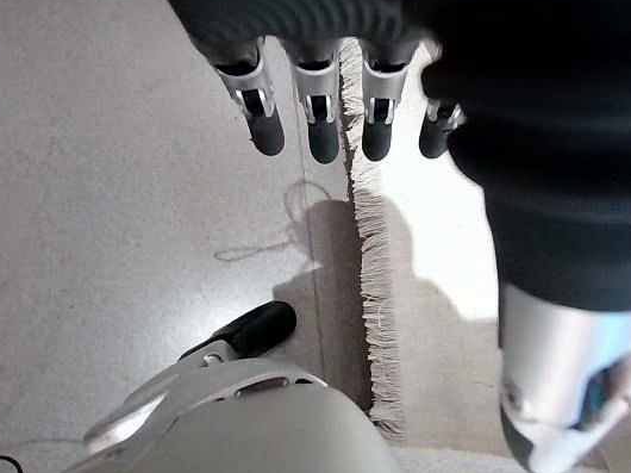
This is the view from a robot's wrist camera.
* **point (558,418) distance from viewpoint:** 9.3 centimeters
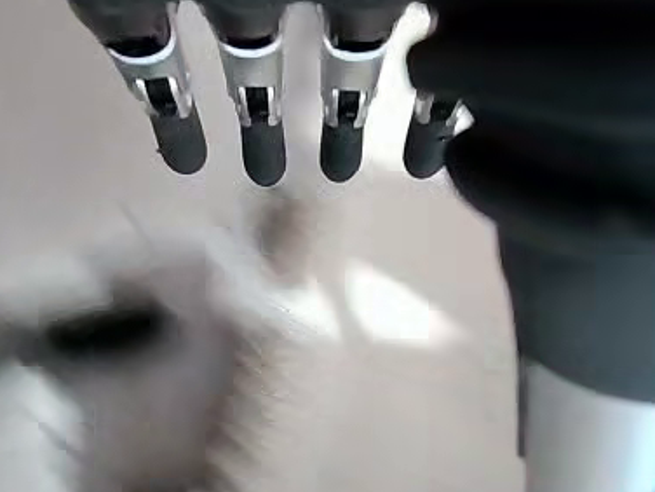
* **point (215,403) distance from viewpoint:** 58.7 centimeters
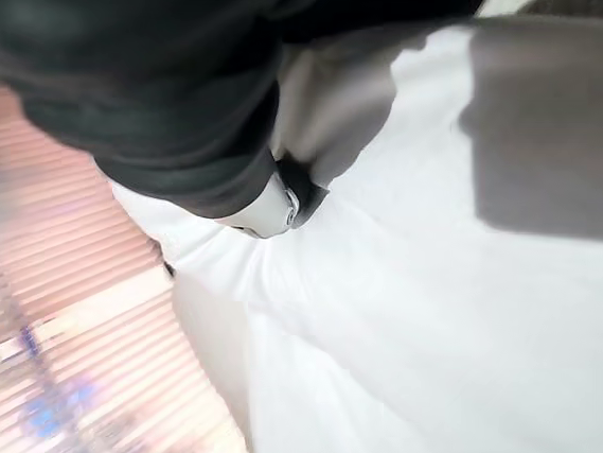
* **point (177,76) distance from viewpoint:** 7.9 centimeters
